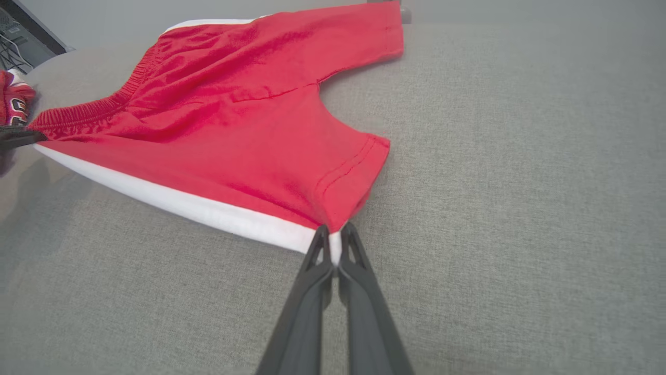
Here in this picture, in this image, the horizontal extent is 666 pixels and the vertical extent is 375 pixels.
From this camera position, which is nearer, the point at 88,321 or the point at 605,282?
the point at 605,282

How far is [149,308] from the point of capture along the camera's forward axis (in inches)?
7.42

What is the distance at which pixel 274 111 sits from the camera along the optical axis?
23.1 centimetres

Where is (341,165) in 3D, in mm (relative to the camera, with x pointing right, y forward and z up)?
(6, 176, 29)

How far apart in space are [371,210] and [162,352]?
0.18 metres

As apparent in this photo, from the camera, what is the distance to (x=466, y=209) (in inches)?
6.91

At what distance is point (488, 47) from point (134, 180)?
0.34m

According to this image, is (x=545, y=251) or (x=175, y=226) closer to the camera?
(x=545, y=251)

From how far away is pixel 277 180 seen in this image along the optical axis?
0.18 metres

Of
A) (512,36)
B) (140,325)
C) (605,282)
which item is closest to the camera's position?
(605,282)

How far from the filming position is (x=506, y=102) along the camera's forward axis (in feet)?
0.69

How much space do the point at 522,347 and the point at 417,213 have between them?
0.10 m

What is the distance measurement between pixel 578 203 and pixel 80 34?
1.18m

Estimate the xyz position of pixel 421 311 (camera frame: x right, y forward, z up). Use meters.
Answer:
(0.054, 0.156, -0.064)

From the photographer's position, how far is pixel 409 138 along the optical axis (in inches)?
8.21

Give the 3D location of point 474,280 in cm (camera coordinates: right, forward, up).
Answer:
(8.8, 15.8, -4.5)

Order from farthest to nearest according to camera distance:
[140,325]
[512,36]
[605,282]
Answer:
[512,36], [140,325], [605,282]

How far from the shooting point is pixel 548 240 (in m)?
0.16

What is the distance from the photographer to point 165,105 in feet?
0.83

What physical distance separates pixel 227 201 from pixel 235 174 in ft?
0.10

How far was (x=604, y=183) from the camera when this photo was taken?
0.17m

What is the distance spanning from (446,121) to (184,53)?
0.27 m

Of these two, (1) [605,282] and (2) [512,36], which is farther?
(2) [512,36]
